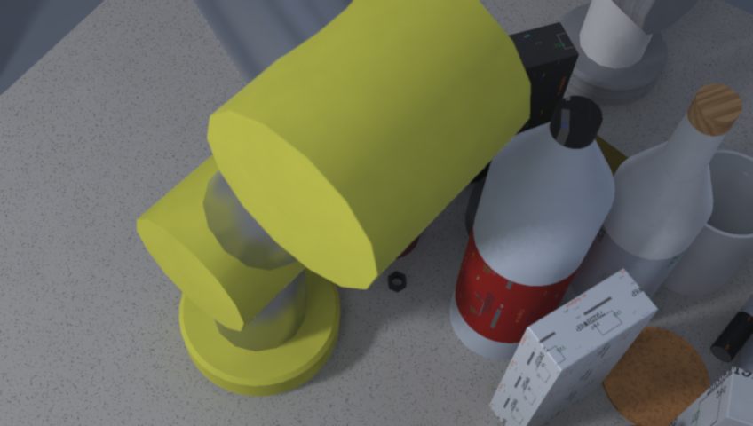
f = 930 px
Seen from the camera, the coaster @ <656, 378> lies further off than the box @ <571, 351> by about 0.177 metres.
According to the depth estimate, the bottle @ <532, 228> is 0.622 metres from the camera.
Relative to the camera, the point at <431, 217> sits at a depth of 0.422 metres.
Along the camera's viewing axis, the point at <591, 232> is 0.636 metres out.
